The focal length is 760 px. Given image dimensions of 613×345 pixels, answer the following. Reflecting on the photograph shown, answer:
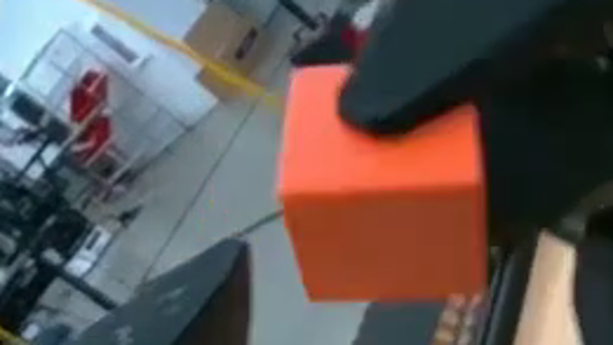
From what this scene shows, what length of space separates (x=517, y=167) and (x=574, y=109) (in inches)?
0.98

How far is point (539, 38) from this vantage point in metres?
0.122

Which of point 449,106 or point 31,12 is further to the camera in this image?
point 31,12

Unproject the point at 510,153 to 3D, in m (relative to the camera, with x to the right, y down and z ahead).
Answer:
(0.041, -0.004, 0.151)

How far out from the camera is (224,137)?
5435 mm

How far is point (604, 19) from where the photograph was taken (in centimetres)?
12.5

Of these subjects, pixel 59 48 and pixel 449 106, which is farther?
pixel 59 48

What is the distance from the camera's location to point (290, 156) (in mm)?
118

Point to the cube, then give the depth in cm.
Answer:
[386, 200], 11.3 cm

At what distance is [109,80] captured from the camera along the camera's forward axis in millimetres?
4941

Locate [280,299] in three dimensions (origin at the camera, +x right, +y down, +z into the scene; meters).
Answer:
(-0.118, 0.602, 3.660)

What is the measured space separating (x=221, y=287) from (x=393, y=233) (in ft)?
0.121

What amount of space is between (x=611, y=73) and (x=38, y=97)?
16.007ft

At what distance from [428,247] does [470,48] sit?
0.033 meters

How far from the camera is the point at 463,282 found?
123 millimetres

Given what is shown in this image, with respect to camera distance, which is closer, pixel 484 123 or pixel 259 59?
pixel 484 123

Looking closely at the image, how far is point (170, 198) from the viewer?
5155mm

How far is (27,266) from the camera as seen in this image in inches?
120.48
